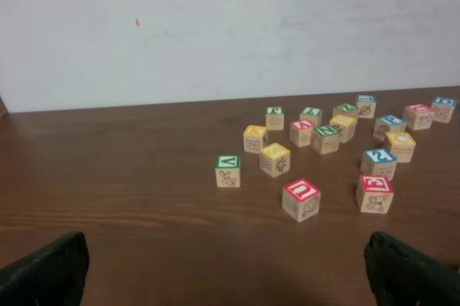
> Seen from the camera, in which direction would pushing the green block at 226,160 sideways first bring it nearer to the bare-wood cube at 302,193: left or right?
right
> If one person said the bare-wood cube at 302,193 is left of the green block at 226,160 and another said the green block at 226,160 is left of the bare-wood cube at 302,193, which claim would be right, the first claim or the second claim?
the second claim
